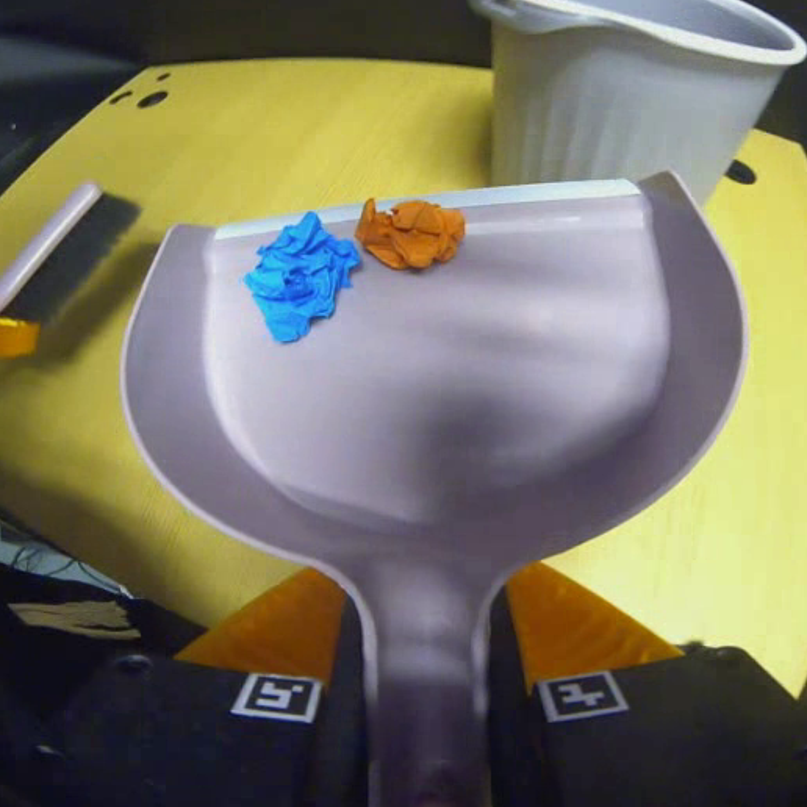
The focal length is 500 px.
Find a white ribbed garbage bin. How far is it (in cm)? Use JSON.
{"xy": [612, 80], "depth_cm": 20.1}
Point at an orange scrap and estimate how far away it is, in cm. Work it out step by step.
Pixel: (410, 232)
Edges: (359, 221), (457, 248)
Apparent span = sqrt((457 - 359)^2 + (248 - 221)^2) = 102 px
Actual span: about 3.7 cm
Depth = focal length * actual span / apparent span = 500 * 3.7 / 102 = 18.1 cm
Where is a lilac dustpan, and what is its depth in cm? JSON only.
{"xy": [448, 383], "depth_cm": 15.5}
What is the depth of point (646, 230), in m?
0.161
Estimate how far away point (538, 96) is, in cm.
25.1
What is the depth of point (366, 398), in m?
0.157
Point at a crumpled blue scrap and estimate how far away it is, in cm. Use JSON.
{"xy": [299, 272], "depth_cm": 17.5}
